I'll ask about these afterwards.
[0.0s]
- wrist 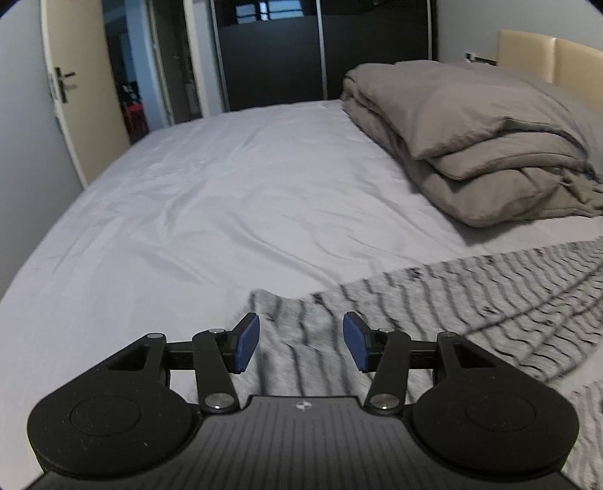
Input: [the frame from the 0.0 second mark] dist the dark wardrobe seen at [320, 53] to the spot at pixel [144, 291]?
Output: approx. 212.3 cm
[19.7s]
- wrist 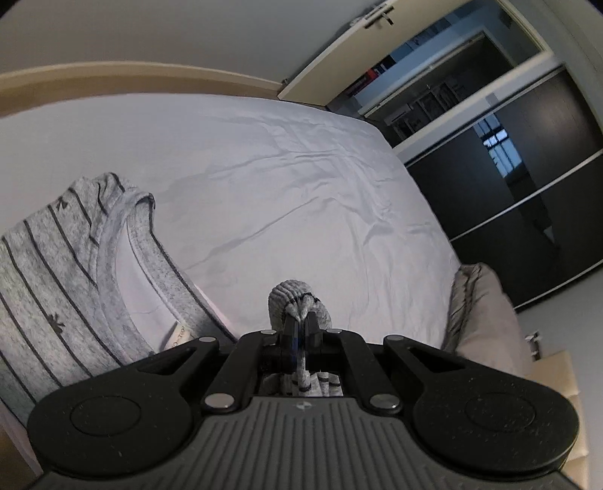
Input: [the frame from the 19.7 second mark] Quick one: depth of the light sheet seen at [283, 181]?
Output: approx. 54.0 cm
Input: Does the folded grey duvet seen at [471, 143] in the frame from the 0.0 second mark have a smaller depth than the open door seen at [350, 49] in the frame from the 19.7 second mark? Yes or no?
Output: yes
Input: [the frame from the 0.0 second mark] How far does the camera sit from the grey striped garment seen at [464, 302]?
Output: approx. 27.2 cm
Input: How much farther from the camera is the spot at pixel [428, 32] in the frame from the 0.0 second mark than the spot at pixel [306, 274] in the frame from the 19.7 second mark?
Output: 113.9 cm
